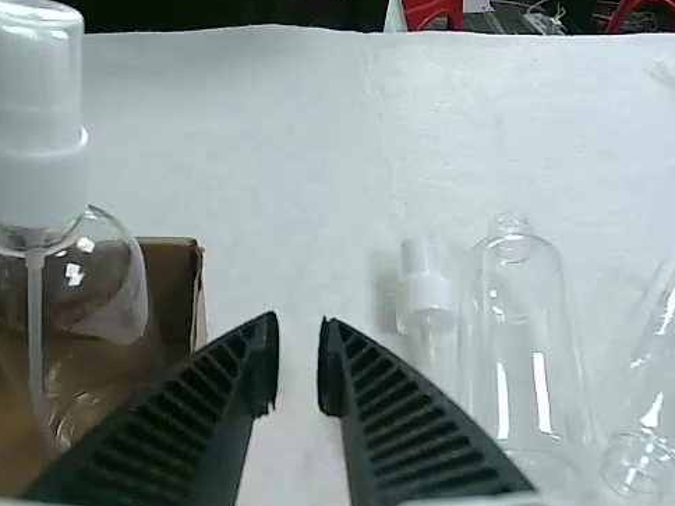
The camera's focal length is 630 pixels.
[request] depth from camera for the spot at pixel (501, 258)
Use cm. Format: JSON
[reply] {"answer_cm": 28.6}
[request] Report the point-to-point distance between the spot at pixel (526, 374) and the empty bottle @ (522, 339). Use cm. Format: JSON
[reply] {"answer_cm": 1.6}
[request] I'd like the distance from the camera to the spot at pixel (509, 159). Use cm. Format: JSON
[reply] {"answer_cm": 33.7}
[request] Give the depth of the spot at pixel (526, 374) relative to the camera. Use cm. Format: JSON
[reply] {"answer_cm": 24.5}
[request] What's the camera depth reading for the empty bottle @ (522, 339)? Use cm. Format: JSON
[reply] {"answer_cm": 25.6}
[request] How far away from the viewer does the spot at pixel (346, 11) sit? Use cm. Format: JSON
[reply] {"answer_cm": 57.1}
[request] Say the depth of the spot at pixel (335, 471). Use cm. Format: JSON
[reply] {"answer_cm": 21.3}
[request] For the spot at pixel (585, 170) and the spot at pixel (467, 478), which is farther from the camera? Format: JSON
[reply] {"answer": "spot at pixel (585, 170)"}
